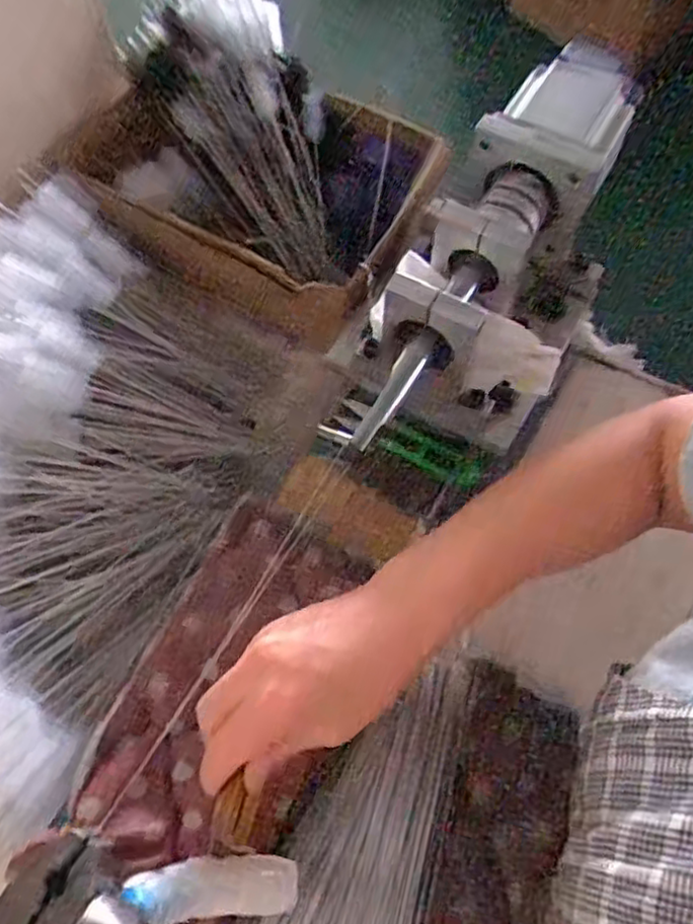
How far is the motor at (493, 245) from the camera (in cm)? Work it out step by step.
Edge pixels: (610, 53), (358, 450)
Actual size ≈ 32.4 cm
Size in pixels = √((610 - 358)² + (450 - 53)²) = 470 px
Focal length ≈ 710 px
Distance = focal length · actual size / size in pixels = 710 · 32.4 / 470 = 48.9 cm
